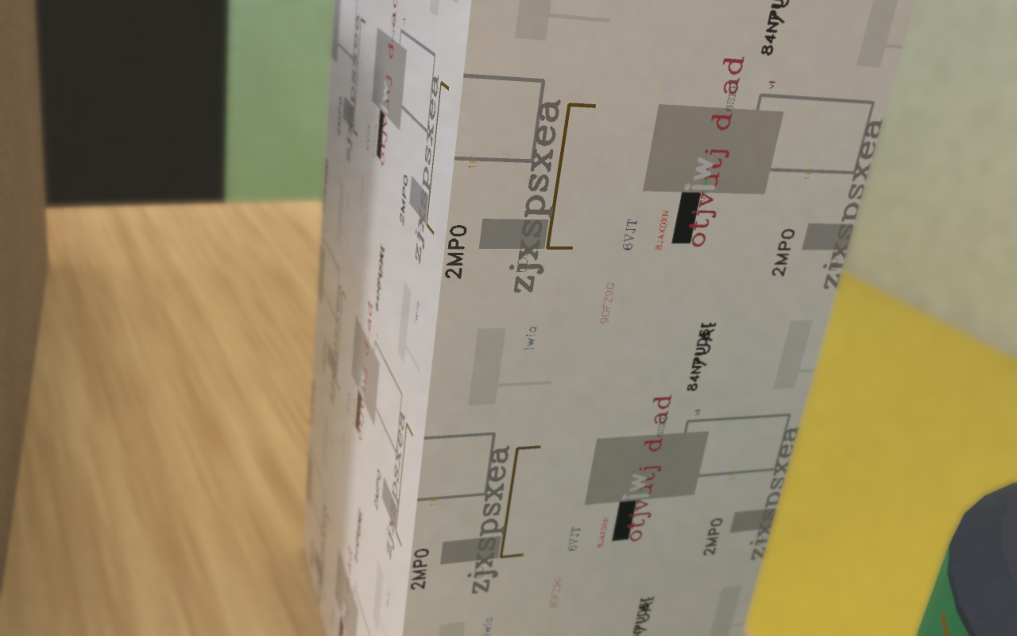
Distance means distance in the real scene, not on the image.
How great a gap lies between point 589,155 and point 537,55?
0.017 meters

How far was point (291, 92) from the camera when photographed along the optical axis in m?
2.625

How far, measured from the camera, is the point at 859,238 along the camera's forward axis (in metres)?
3.180

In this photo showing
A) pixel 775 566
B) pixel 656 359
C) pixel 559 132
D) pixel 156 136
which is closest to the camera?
pixel 559 132

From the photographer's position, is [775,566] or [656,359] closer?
[656,359]

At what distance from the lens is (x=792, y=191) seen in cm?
16.0

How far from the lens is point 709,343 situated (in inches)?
6.58

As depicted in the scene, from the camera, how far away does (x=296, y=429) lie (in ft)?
1.058

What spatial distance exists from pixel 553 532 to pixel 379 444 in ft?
0.116

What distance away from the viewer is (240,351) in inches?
14.44

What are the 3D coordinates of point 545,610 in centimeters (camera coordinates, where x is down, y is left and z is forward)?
(5.1, -0.6, 18.0)

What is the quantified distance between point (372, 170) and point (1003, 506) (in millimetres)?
117

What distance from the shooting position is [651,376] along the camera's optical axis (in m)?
0.166

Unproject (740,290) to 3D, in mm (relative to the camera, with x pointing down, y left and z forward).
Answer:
(-4, -37, 165)

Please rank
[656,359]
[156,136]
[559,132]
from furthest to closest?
[156,136], [656,359], [559,132]

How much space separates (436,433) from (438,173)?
0.131 feet

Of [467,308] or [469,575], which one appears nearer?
[467,308]

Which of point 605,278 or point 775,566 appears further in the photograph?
point 775,566

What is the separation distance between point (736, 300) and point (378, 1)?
0.080 m

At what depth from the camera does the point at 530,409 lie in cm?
16.1

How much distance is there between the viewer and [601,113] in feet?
0.471

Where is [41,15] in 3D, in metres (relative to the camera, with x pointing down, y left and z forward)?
(-0.196, 0.303, 0.664)

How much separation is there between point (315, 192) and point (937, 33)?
70.52 inches
